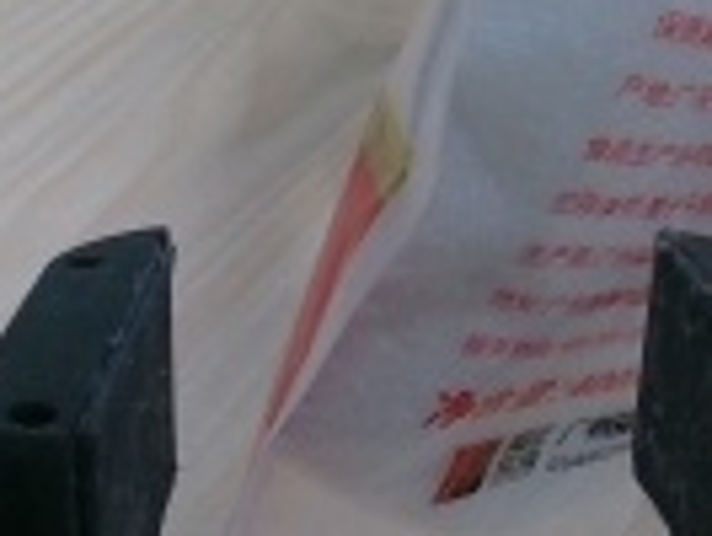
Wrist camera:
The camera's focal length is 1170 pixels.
How far is point (88, 45) from where the picture was taken?
A) 0.330 m
B) 0.178 m
Answer: A
How far is point (88, 270) from where the picture was taken?
A) 0.106 m
B) 0.057 m
Answer: A
How far is point (93, 292) from where the picture was taken?
A) 0.191 m
B) 0.100 m
Answer: B
How far is point (77, 13) from where the picture was taken?
A) 0.726 m
B) 0.339 m
C) 0.074 m
D) 0.158 m
Answer: B
How far is point (275, 147) from where the picture was taken?
A) 0.173 m
B) 0.317 m
Answer: B
How far is point (339, 50) from where the picture was taken?
A) 0.351 m
B) 1.238 m
C) 0.659 m
Answer: A
